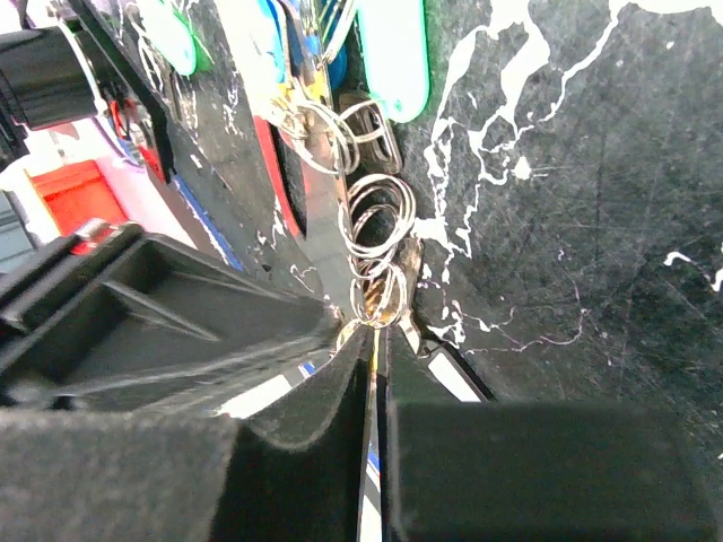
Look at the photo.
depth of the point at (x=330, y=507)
2.8 inches
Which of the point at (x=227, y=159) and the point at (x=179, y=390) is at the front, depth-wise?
the point at (x=179, y=390)
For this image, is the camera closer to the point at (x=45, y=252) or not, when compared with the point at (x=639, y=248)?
no
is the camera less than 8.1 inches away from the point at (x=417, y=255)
yes
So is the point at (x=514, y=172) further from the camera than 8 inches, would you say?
no
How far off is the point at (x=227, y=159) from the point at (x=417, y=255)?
5.6 inches
